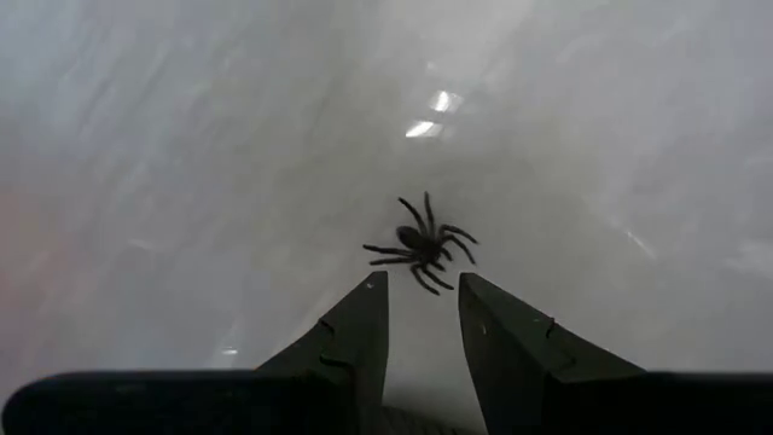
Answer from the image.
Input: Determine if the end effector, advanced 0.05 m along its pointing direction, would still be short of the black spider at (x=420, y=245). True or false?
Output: False.
